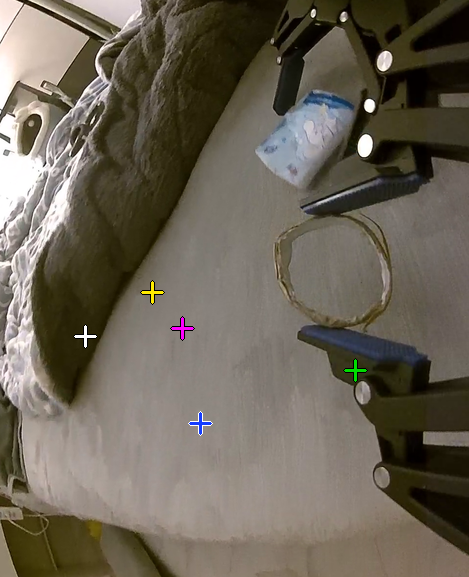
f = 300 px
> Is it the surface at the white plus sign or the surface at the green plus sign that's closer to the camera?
the surface at the green plus sign
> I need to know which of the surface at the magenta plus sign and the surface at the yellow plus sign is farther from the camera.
the surface at the yellow plus sign
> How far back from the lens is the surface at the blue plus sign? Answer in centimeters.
around 21.6 centimetres
